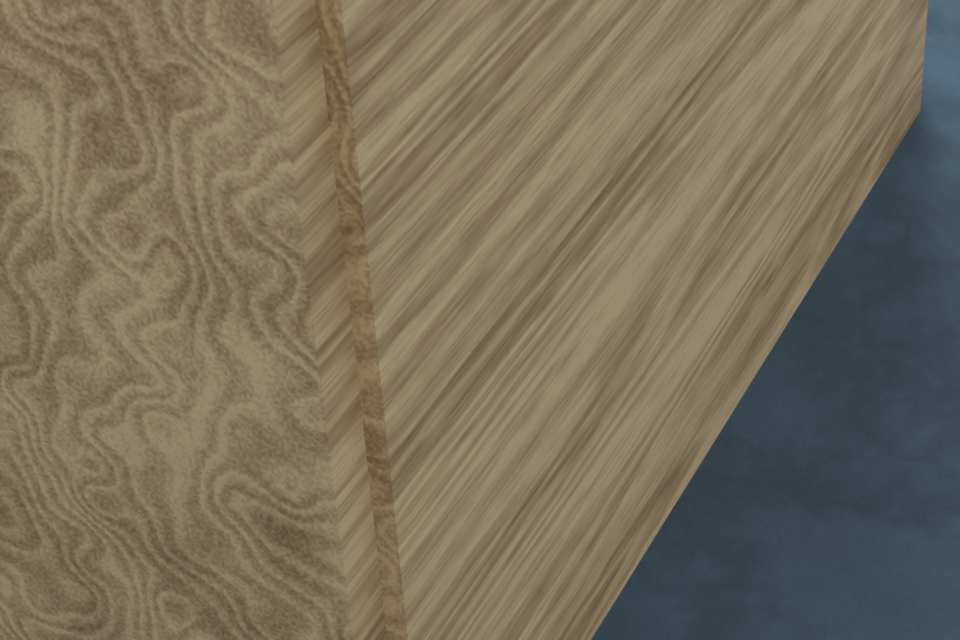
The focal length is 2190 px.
How far is point (252, 91) from me, looking through this camera? Use a full sentence.
The distance from the camera to point (252, 91) is 25.5cm.
checking depth order, point (119, 123) or point (542, 271) nearer the camera? Use a full sentence.
Point (119, 123) and point (542, 271) differ in depth, and the closer of them is point (119, 123).
Distance of point (394, 625) from the lens? Use a full sentence.
The camera is separated from point (394, 625) by 31.3cm.
In terms of distance to the camera, which is greater: point (208, 190) or point (578, 516)? Use a full sentence.
When point (208, 190) and point (578, 516) are compared by camera distance, the farther is point (578, 516).
What's the camera's distance to point (186, 344)? Use a full sentence.
The camera is separated from point (186, 344) by 28.6cm.
Could you work out the distance between point (208, 190) and point (578, 516)? Use a full sentence.
A string stretched from point (208, 190) to point (578, 516) would measure 12.2cm.
